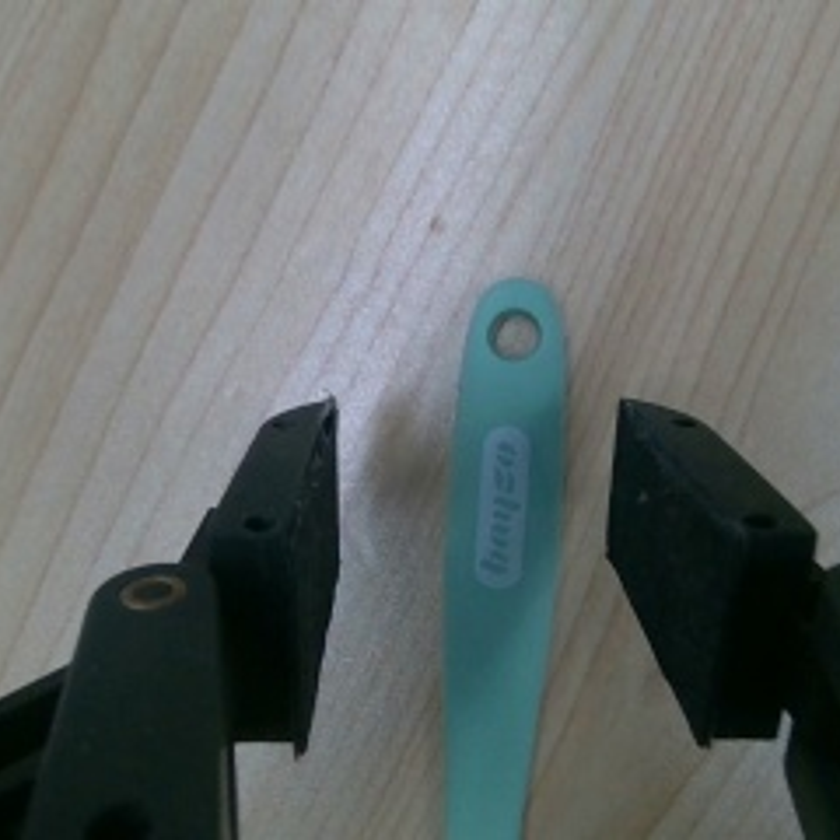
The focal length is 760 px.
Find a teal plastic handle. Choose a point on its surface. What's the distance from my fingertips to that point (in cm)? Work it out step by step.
Where the fingertips would meet: at (464, 471), depth ≈ 11.4 cm
Teal plastic handle: at (505, 523), depth ≈ 12.2 cm
Ahead = object depth - fingertip depth = 12.2 - 11.4 = 0.8 cm
Right of the fingertips ≈ 0.7 cm
Down from the fingertips ≈ 0.9 cm
Straight-line distance = sqrt(ahead^2 + right^2 + down^2) = sqrt(0.8^2 + 0.7^2 + 0.9^2) = 1.4 cm
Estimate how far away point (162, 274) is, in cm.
13.0
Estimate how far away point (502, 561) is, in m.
0.12
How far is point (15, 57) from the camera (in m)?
0.13
